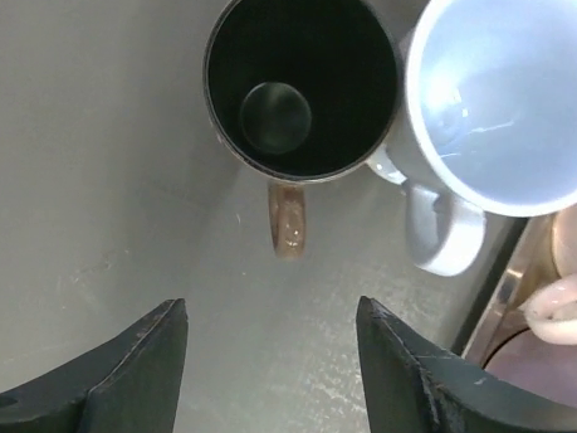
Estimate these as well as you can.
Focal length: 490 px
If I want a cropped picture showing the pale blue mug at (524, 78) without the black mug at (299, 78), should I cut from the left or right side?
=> Left.
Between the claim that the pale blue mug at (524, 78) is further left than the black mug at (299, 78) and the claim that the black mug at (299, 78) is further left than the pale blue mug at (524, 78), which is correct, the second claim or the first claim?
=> The second claim.
